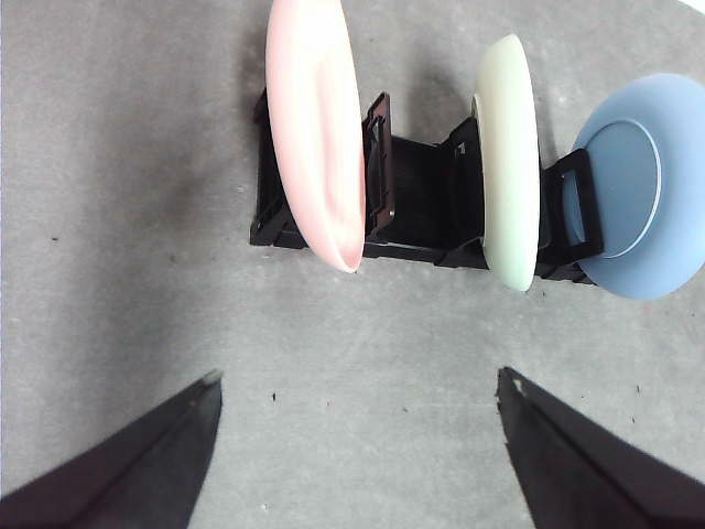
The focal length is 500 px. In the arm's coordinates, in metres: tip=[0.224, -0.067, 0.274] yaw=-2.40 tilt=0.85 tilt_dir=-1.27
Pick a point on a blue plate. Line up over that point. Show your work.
Blue plate: pixel (642, 138)
Where the gripper would land: (198, 440)
Offset right in the picture ≈ 0.308 m
Offset up in the picture ≈ 0.236 m
Picture right, in the arm's axes = (cos(yaw), sin(yaw)) = (cos(-2.40), sin(-2.40)) = (-0.737, -0.675)
Picture up, in the arm's axes = (-sin(yaw), cos(yaw)) = (0.675, -0.737)
Move = offset right × picture right + offset up × picture up = 0.308 × (-0.737, -0.675) + 0.236 × (0.675, -0.737) = (-0.068, -0.382) m
New position = tip + move = (0.224, -0.067) + (-0.068, -0.382) = (0.156, -0.449) m
Distance to move = √((-0.068)² + (-0.382)²) = 0.388 m
Lined up before the move (within 0.02 m)? 0.388 ≥ 0.02, so no
